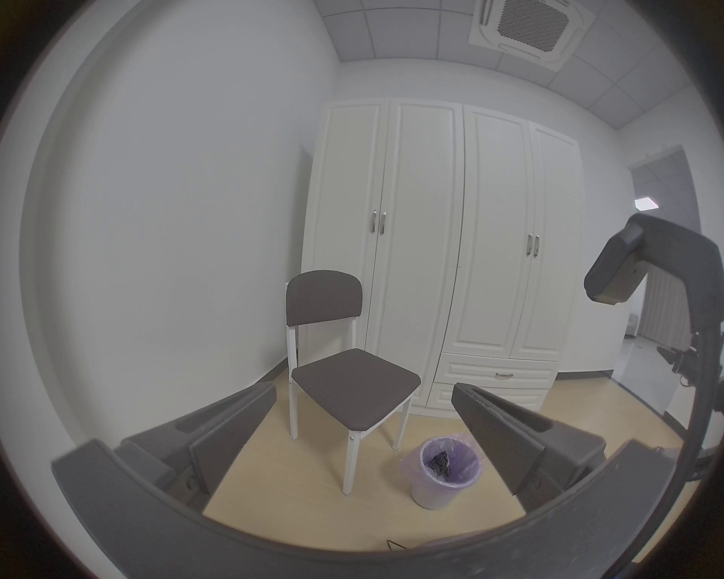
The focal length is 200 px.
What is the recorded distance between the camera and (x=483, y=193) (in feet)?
2.616

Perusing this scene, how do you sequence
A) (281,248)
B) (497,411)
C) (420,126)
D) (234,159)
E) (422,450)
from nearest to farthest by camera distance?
1. (497,411)
2. (422,450)
3. (234,159)
4. (420,126)
5. (281,248)

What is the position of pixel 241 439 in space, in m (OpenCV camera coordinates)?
(-0.050, 0.063, 0.061)

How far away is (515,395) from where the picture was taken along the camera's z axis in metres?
0.881

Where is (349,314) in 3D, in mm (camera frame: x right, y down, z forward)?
(-53, 110, 882)

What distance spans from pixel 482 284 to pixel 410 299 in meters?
0.366

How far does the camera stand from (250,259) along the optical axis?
92.1 centimetres

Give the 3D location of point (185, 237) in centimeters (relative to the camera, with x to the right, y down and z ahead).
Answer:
(-63.7, -19.1, 54.3)

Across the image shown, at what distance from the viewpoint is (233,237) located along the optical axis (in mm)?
785

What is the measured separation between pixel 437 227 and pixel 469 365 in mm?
734

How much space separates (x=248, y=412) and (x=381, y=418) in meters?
0.555

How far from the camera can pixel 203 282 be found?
0.655m

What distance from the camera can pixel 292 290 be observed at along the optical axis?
66.5 cm

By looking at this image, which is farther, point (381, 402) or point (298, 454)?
point (298, 454)

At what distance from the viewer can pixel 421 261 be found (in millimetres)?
908

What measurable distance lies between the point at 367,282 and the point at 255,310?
63.9 cm

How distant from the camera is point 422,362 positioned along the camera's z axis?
3.196 ft

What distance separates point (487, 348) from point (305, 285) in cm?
94.4

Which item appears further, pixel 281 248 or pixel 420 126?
pixel 281 248

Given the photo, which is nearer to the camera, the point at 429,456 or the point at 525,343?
the point at 429,456

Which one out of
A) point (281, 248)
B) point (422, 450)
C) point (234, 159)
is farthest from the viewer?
point (281, 248)

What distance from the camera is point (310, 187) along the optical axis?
3.175 feet

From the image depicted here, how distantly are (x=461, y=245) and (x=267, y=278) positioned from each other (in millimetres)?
1062
